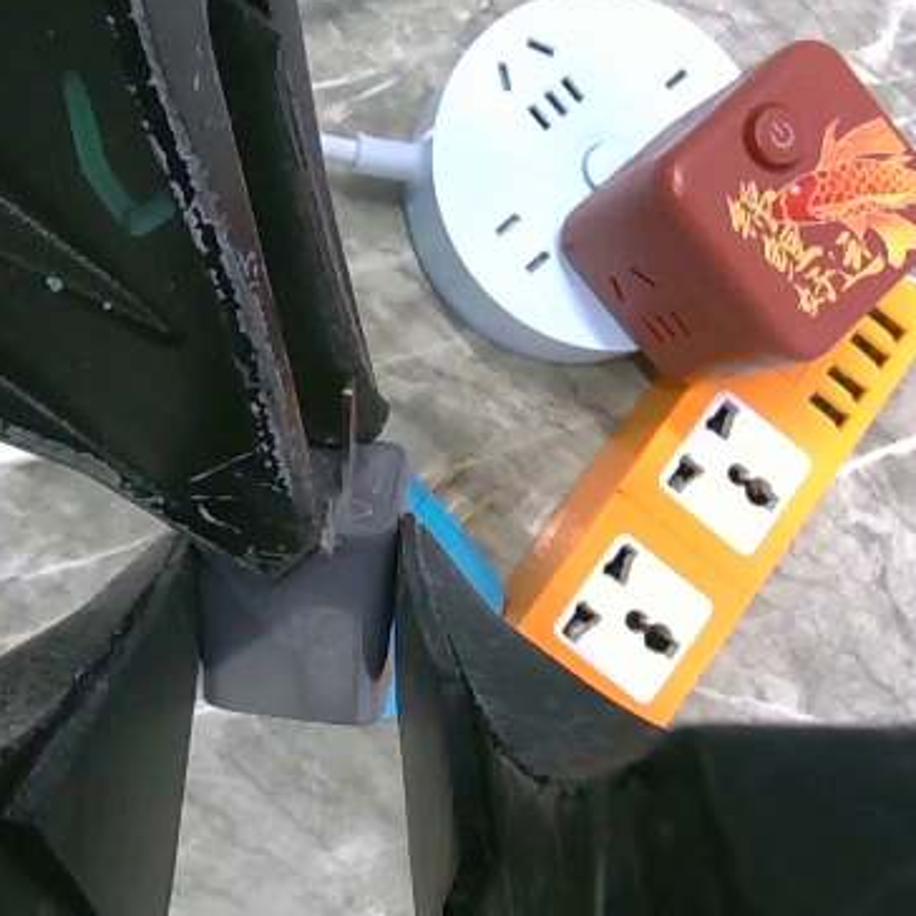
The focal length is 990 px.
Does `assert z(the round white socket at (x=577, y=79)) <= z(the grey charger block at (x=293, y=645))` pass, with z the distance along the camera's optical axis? no
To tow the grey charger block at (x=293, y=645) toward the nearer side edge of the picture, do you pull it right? no
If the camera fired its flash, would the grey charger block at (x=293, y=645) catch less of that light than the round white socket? no
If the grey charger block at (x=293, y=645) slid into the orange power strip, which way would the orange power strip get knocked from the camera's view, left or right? right
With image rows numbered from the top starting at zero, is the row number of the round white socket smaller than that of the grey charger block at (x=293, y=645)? yes
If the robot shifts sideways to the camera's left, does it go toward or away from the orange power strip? away from
